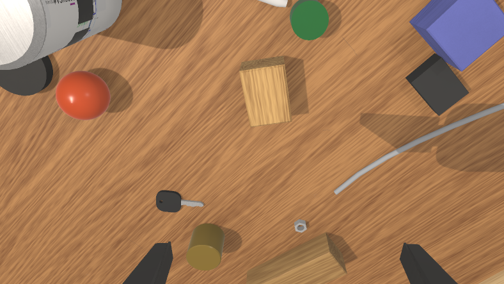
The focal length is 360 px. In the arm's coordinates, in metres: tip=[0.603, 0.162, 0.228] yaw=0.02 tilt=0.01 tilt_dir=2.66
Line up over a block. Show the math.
Block: at (265, 91)
Where the gripper would land: (278, 97)
Offset right in the picture ≈ -0.011 m
Offset up in the picture ≈ 0.006 m
Picture right, in the arm's axes = (cos(yaw), sin(yaw)) = (cos(0.02), sin(0.02)) = (1.000, 0.020)
Picture up, in the arm's axes = (-sin(yaw), cos(yaw)) = (-0.020, 1.000)
Move = offset right × picture right + offset up × picture up = -0.011 × (1.000, 0.020) + 0.006 × (-0.020, 1.000) = (-0.011, 0.006) m
Target = tip + move = (0.603, 0.162) + (-0.011, 0.006) = (0.592, 0.168) m
Distance to move = √((-0.011)² + 0.006²) = 0.013 m
Lined up before the move (within 0.02 m)? 0.013 < 0.02, so yes
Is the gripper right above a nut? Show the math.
Nut: at (300, 223)
Where the gripper would land: (278, 97)
Offset right in the picture ≈ 0.030 m
Offset up in the picture ≈ -0.157 m
Picture right, in the arm's axes = (cos(yaw), sin(yaw)) = (cos(0.02), sin(0.02)) = (1.000, 0.020)
Picture up, in the arm's axes = (-sin(yaw), cos(yaw)) = (-0.020, 1.000)
Move = offset right × picture right + offset up × picture up = 0.030 × (1.000, 0.020) + (-0.157) × (-0.020, 1.000) = (0.033, -0.156) m
Target = tip + move = (0.603, 0.162) + (0.033, -0.156) = (0.636, 0.006) m
Distance to move = √(0.033² + (-0.156)²) = 0.159 m
Lined up (within 0.02 m)? 0.159 ≥ 0.02, so no
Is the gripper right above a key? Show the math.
Key: at (173, 201)
Where the gripper would land: (278, 97)
Offset right in the picture ≈ -0.112 m
Offset up in the picture ≈ -0.132 m
Picture right, in the arm's axes = (cos(yaw), sin(yaw)) = (cos(0.02), sin(0.02)) = (1.000, 0.020)
Picture up, in the arm's axes = (-sin(yaw), cos(yaw)) = (-0.020, 1.000)
Move = offset right × picture right + offset up × picture up = -0.112 × (1.000, 0.020) + (-0.132) × (-0.020, 1.000) = (-0.109, -0.134) m
Target = tip + move = (0.603, 0.162) + (-0.109, -0.134) = (0.494, 0.028) m
Distance to move = √((-0.109)² + (-0.134)²) = 0.173 m
Lined up (within 0.02 m)? 0.173 ≥ 0.02, so no
